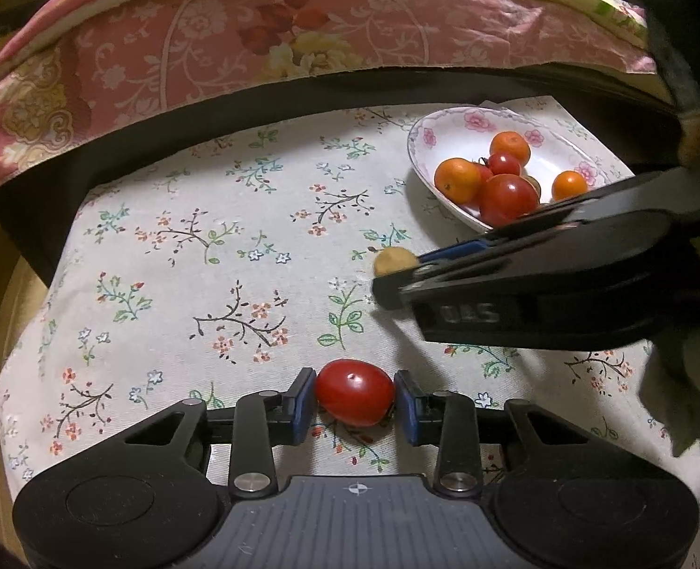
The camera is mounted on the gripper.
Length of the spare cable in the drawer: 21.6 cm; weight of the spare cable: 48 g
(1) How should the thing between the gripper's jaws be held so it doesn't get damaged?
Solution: Grip it gently, with just enough pressure to stop it slipping, because squeezing too hard could split its skin.
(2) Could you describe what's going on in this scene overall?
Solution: A dark gripper in the foreground holds a small, shiny red fruit over a pale cloth printed with little flowering sprigs. A second dark gripper reaches in from the right, near a flower-decorated bowl of red and orange fruit. Pink floral fabric runs across the top of the view.
(3) Distance of the point located at 390,260 from the lens, in mm?
Solution: Around 188 mm.
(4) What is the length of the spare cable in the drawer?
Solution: 21.6 cm
(5) Estimate the camera's range to the red oval tomato located at 354,405. (in mm)
Solution: Around 135 mm.
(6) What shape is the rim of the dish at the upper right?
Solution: Round, seen as an oval
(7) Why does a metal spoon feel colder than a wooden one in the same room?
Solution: Metal conducts heat away from your hand faster than wood does.
(8) camera distance: the point at 373,519 less than the point at 76,387? Yes or no?
Solution: Yes.
